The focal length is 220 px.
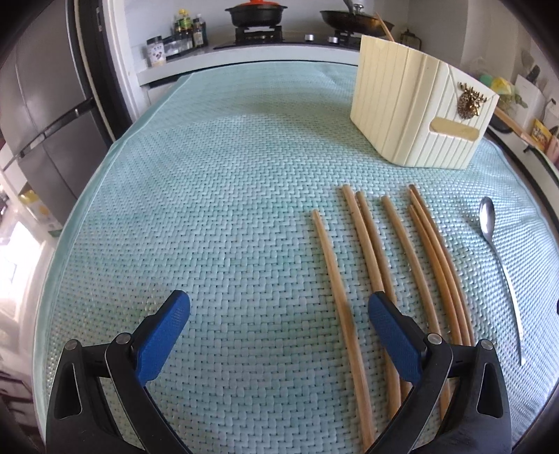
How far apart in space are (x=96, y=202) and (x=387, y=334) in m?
0.28

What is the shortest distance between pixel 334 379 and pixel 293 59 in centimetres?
71.7

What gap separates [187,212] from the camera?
164 mm

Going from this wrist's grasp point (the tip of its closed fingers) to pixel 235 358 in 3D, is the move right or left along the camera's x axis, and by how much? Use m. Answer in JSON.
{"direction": "left", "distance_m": 0.023}

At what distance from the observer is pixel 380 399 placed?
3.25 inches

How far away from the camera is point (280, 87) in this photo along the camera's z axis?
341 millimetres

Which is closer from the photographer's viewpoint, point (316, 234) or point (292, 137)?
point (316, 234)

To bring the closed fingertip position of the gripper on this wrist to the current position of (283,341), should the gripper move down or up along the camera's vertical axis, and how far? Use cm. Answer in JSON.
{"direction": "down", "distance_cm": 2.6}

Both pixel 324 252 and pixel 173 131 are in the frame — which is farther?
pixel 173 131

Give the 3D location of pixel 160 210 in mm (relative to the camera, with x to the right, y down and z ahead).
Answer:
(-102, -18, 167)

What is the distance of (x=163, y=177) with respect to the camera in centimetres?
19.3

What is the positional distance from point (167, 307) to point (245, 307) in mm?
47

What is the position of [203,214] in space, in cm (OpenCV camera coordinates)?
(-5.8, -1.3, 16.2)

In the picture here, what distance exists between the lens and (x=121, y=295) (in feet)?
0.40

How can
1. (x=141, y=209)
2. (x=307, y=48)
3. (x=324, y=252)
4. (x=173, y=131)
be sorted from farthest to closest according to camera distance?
(x=307, y=48) → (x=173, y=131) → (x=141, y=209) → (x=324, y=252)

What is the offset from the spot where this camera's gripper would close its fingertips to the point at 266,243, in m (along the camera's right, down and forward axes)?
(-0.007, -0.027, 0.016)

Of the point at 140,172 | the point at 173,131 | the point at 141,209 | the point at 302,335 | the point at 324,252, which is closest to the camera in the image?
the point at 302,335

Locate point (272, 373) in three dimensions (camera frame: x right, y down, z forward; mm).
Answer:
(-3, 76, 98)

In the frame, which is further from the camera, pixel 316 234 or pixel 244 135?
pixel 244 135

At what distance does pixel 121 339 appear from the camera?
0.06 metres

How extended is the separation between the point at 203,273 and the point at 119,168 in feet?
0.66

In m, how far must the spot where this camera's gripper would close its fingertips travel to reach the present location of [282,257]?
0.02

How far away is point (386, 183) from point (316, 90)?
0.26 metres

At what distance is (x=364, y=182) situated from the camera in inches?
7.15

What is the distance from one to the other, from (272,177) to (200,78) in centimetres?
47.4

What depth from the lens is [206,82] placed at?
401 millimetres

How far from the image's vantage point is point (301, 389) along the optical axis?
0.300 ft
